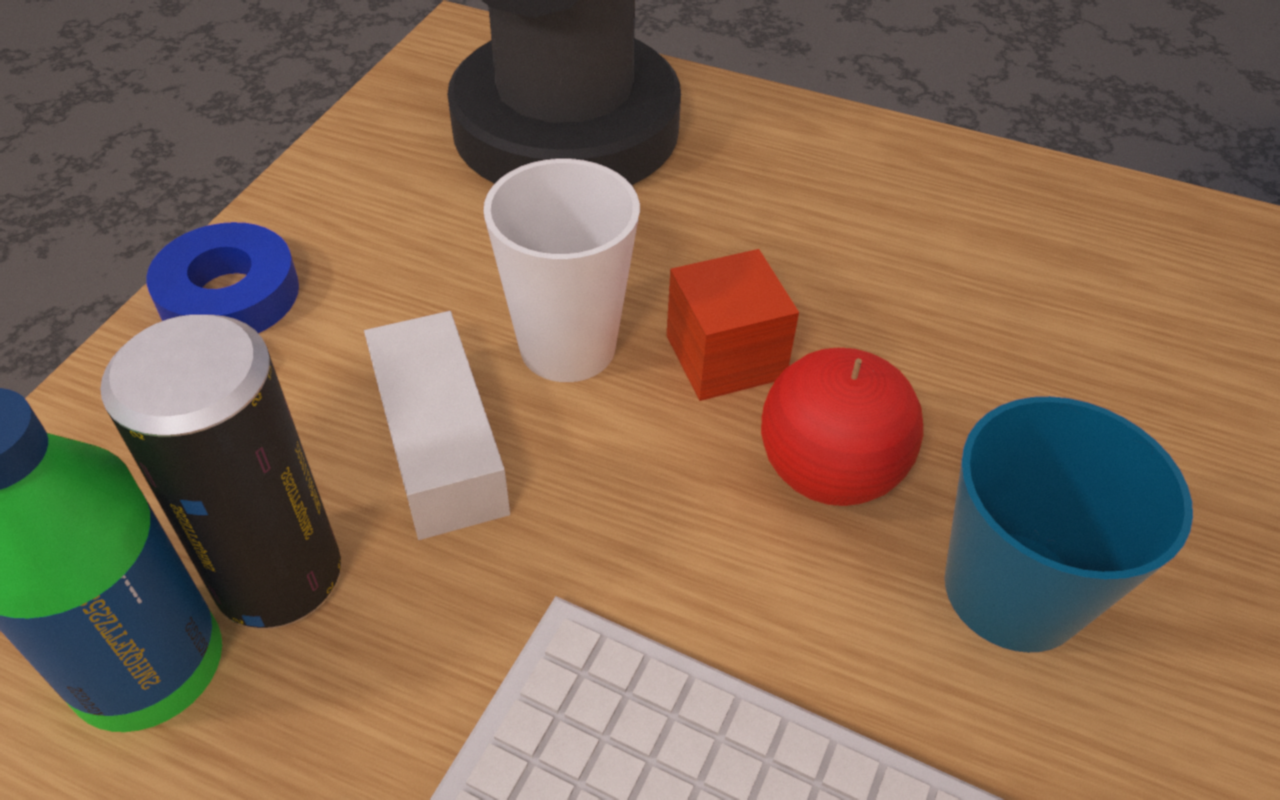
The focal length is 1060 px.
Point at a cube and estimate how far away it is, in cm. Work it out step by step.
Position in the image: (730, 323)
Endpoints: (716, 258), (748, 388)
Size in the image = sqrt((748 - 716)^2 + (388 - 258)^2) = 134 px
Actual size ≈ 6.5 cm
Distance = focal length * actual size / size in the image = 1060 * 6.5 / 134 = 51.4 cm
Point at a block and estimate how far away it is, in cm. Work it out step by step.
Position in the image: (437, 425)
Endpoints: (391, 435), (483, 411)
Size in the image = sqrt((483 - 391)^2 + (435 - 411)^2) = 95 px
Actual size ≈ 4.1 cm
Distance = focal length * actual size / size in the image = 1060 * 4.1 / 95 = 45.7 cm
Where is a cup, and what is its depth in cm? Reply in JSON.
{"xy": [563, 288], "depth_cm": 46.3}
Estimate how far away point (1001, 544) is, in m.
0.377
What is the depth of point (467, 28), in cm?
73.1
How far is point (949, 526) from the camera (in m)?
0.472
